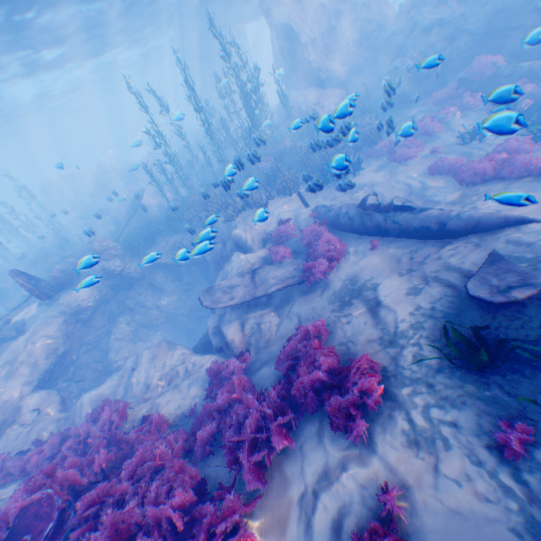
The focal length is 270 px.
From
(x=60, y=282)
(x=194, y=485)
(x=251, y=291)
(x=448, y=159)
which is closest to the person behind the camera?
(x=194, y=485)

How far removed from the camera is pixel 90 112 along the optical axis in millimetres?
65250

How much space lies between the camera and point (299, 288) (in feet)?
30.5

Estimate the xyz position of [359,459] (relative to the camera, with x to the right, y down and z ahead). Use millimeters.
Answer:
(1281, 2713, 3885)

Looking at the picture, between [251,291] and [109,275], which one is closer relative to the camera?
[251,291]

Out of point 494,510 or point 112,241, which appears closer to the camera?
point 494,510

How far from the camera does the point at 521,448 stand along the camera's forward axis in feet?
9.89

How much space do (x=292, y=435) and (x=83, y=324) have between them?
14.0 meters

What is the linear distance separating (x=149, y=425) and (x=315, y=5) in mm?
26109

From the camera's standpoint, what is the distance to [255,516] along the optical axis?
13.3 feet

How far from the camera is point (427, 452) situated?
11.6 feet

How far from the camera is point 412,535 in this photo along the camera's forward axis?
313cm

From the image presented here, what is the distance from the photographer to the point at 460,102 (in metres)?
13.7

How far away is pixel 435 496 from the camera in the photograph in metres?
3.24

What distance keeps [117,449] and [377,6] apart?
28.6 meters

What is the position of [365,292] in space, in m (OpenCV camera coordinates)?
(2.43, 0.55, 6.90)

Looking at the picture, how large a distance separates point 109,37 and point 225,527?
113 ft

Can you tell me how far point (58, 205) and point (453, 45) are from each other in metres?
43.6

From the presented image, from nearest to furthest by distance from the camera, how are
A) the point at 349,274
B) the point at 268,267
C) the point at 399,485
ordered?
the point at 399,485 < the point at 349,274 < the point at 268,267

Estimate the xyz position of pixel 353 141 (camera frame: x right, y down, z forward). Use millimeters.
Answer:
(2375, -3677, 7715)

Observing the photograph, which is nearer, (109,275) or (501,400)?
(501,400)

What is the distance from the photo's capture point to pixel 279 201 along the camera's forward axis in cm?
1459

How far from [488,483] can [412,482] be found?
80 centimetres
